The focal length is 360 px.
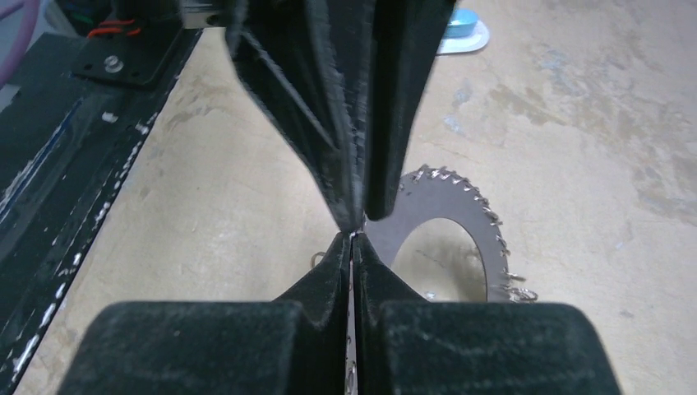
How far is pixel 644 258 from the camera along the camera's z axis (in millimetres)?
265

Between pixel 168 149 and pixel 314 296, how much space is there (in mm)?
249

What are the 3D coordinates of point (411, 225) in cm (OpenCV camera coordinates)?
(3.0, 1.2, 19.2)

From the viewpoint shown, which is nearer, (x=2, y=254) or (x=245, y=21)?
(x=245, y=21)

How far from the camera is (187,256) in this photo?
23.9cm

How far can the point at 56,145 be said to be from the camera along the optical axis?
0.874ft

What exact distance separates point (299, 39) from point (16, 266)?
243 mm

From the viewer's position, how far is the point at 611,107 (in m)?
0.342

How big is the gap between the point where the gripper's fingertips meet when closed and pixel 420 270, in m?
0.112

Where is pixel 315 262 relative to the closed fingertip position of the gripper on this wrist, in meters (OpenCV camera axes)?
(-0.026, 0.025, 0.095)

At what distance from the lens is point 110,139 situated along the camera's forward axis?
0.276 metres

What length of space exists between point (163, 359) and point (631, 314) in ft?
0.996

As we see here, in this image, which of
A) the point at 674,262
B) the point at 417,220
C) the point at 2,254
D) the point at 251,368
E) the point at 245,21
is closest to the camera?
the point at 251,368

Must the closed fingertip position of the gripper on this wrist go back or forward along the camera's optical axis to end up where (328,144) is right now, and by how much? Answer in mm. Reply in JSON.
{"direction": "back", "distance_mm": 31}

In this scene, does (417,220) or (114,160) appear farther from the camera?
(114,160)

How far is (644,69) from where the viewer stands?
1.228 ft

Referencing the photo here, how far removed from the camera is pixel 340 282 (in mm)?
92

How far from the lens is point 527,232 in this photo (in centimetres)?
26.8

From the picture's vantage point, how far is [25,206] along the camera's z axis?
0.241m

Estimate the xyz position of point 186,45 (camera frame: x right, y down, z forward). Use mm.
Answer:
(-159, -149, 334)

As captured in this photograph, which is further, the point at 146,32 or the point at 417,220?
the point at 146,32

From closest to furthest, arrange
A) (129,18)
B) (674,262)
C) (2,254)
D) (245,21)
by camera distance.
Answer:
(245,21), (2,254), (674,262), (129,18)

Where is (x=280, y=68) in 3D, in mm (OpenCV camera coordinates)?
(-25, -45, 118)

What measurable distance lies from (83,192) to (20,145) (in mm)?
65

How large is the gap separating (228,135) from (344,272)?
0.228 m

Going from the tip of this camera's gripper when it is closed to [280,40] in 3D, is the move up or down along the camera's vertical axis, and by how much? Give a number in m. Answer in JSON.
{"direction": "up", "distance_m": 0.068}

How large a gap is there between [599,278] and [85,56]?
0.449 metres
